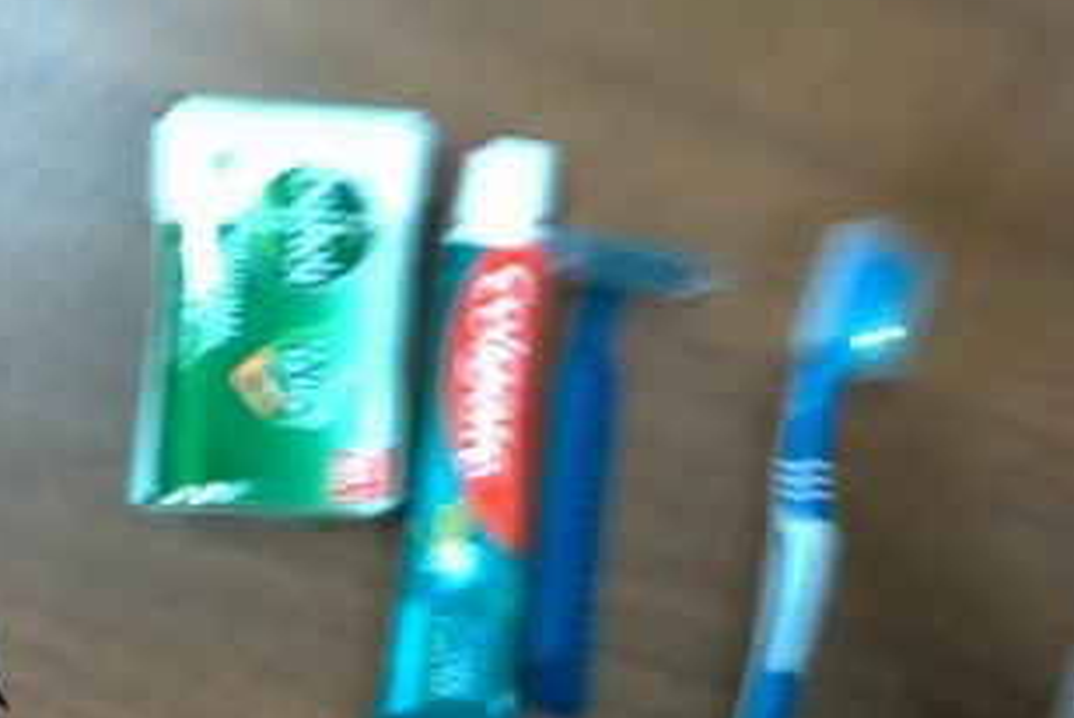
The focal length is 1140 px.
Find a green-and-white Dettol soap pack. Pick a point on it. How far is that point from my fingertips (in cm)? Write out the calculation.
Where the fingertips would meet: pixel (535, 671), depth ≈ 9.5 cm
Green-and-white Dettol soap pack: pixel (288, 180), depth ≈ 24.7 cm
Forward = object depth − fingertip depth = 24.7 − 9.5 = 15.2 cm
Right of the fingertips ≈ -5.5 cm
Down from the fingertips ≈ -5.3 cm
Distance = √(forward² + right² + down²) = √(15.2² + (-5.5)² + (-5.3)²) = 17.0 cm
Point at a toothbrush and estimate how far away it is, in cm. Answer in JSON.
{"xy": [865, 306], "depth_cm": 28.1}
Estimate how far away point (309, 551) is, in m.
0.270
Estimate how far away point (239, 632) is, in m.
0.266
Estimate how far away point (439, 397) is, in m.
0.261
